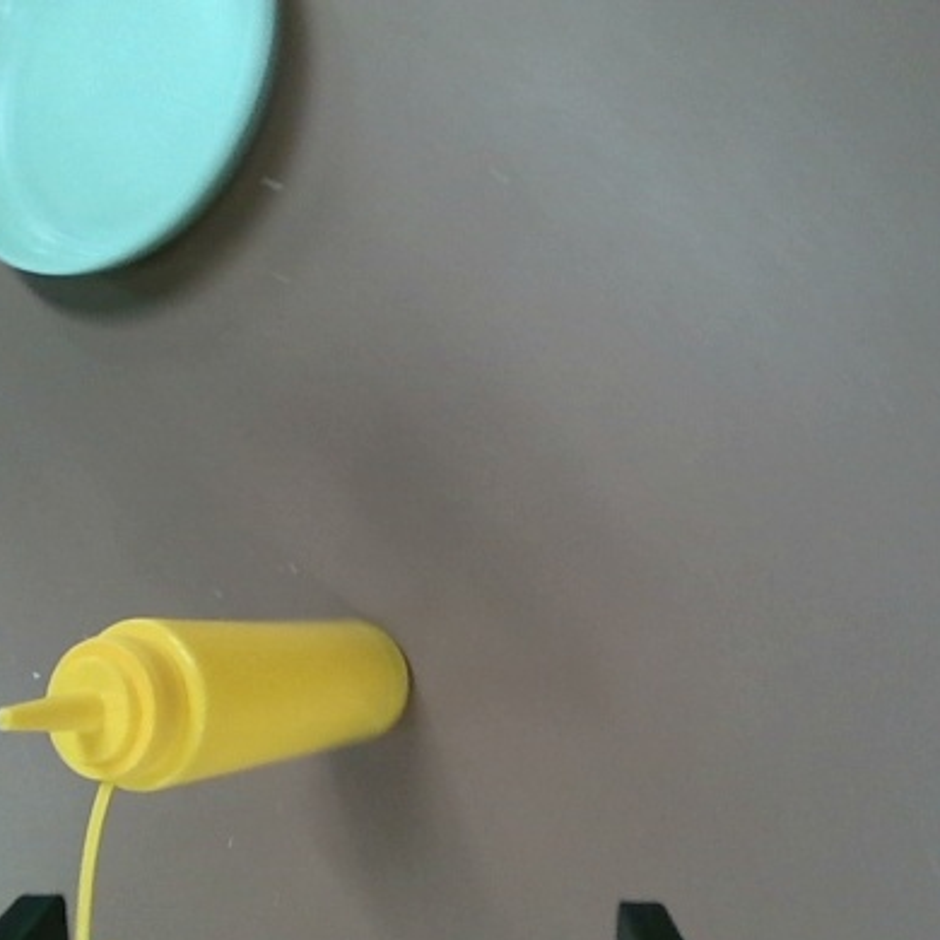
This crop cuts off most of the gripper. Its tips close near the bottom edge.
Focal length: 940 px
For the yellow bottle, what's the left/right correction for the gripper? No need to be exact.
Approximately 5 cm to the left.
need to line up on the mint green plate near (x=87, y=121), how much each way
No need to be exact.
14 cm to the left and 25 cm up to line up with the mint green plate.
In this wrist-cam shot, should you move up or down to point straight at the yellow bottle?
Up, in its own frame.
